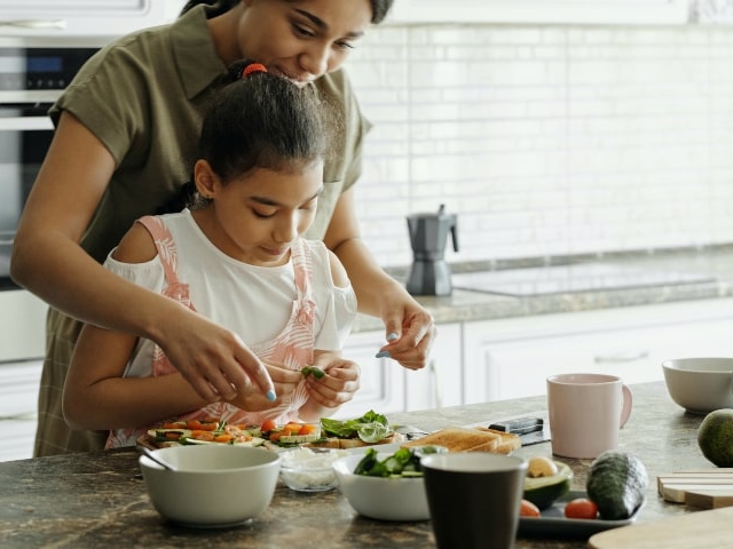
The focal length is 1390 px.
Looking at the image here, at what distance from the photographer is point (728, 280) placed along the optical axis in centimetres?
398

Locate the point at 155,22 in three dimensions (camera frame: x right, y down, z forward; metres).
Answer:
(-0.52, -0.62, 3.41)

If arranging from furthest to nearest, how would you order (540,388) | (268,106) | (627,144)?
(627,144), (540,388), (268,106)

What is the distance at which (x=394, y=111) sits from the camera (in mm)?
4210

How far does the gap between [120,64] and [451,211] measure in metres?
2.32

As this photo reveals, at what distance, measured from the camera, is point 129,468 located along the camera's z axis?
5.99 feet

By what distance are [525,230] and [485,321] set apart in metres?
0.99

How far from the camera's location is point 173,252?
2.10m

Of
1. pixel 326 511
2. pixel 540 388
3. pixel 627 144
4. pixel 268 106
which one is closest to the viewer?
pixel 326 511

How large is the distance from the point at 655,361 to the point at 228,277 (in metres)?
2.01

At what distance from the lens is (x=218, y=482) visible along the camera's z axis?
149 cm

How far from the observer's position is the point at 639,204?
475 centimetres

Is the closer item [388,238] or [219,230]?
[219,230]

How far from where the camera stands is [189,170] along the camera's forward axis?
2218 millimetres

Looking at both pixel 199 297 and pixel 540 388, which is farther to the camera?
pixel 540 388

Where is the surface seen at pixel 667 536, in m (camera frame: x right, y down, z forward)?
(0.31, 0.27, 1.43)

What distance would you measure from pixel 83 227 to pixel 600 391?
785 mm

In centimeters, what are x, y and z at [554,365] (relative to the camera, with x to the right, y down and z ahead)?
(51, 24, 372)

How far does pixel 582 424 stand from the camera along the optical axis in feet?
6.06

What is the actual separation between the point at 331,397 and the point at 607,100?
2.85m

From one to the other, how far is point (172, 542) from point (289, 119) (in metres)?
0.77

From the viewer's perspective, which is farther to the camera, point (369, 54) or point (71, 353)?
point (369, 54)

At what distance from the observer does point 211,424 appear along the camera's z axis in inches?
71.6
